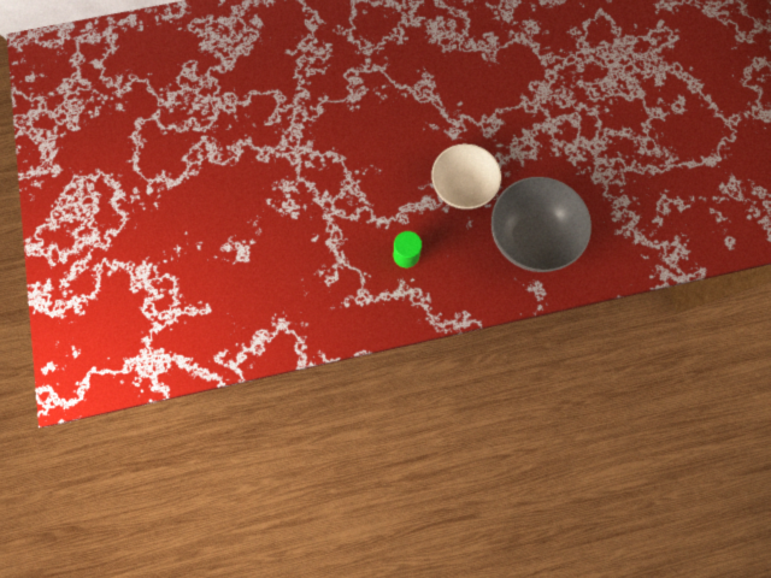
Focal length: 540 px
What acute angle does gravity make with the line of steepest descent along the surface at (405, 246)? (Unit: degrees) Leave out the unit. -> 90
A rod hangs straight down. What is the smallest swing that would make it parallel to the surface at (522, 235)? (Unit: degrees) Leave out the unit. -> 90
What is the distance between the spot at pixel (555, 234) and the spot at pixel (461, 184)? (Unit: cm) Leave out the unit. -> 20.4
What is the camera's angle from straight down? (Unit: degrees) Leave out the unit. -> 13
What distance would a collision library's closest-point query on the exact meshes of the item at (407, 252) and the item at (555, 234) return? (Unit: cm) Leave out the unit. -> 12.9
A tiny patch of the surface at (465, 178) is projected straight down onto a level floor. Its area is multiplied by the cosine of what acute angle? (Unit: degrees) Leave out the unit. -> 1
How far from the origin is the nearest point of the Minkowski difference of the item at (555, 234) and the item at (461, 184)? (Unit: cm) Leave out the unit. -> 1.4
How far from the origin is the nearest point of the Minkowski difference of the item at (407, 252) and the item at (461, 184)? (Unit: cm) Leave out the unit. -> 9.2
